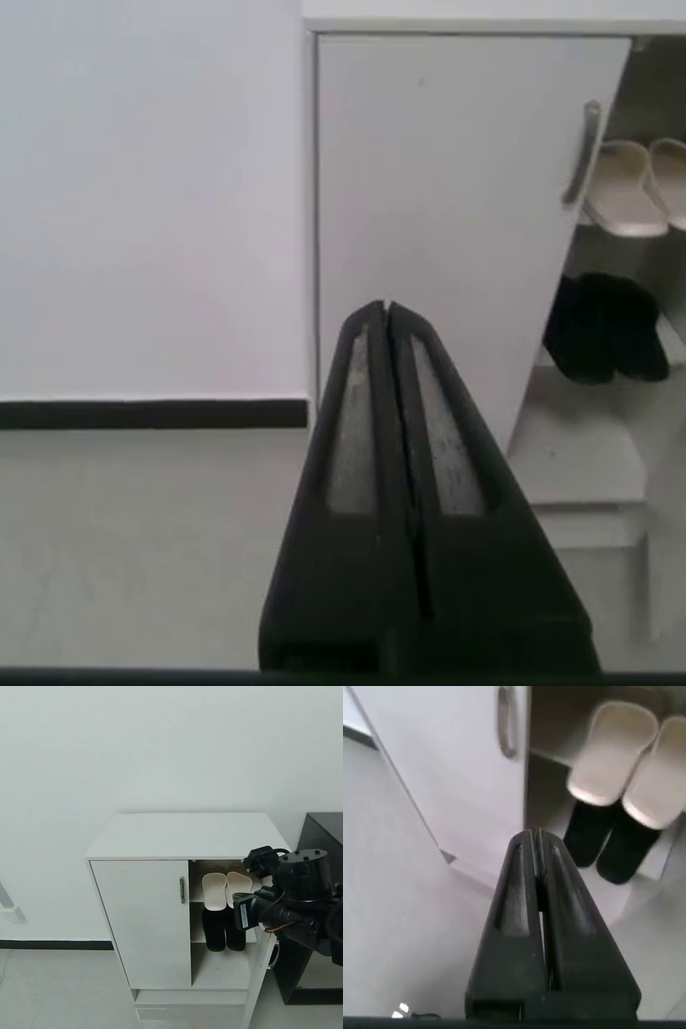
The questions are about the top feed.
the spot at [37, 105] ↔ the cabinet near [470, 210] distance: 57 cm
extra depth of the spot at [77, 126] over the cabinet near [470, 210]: 22 cm
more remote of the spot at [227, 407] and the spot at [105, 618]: the spot at [227, 407]
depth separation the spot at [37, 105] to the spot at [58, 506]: 27 cm
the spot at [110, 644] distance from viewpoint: 90 cm
